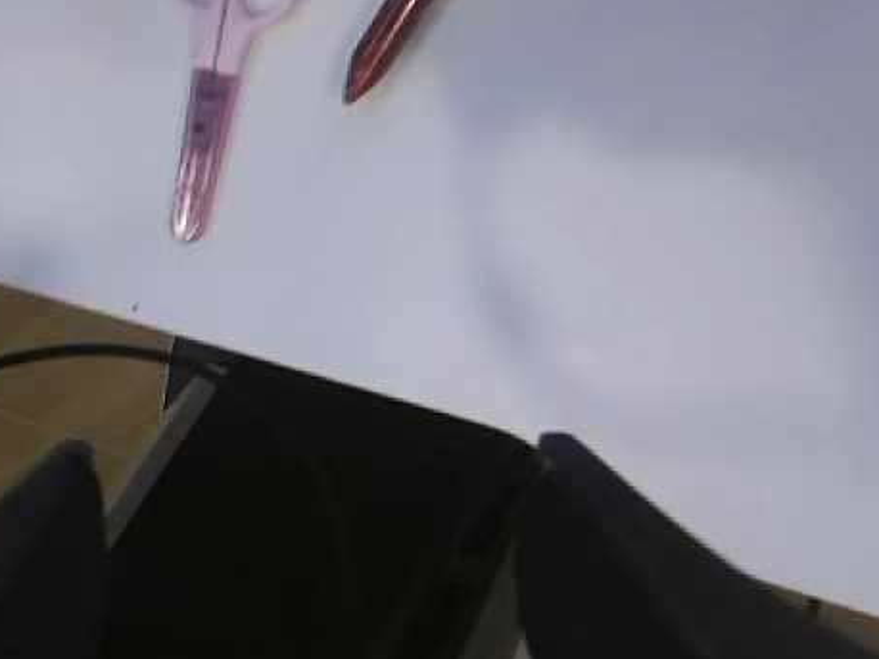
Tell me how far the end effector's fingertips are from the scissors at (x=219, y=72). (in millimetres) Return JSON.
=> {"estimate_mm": 258}
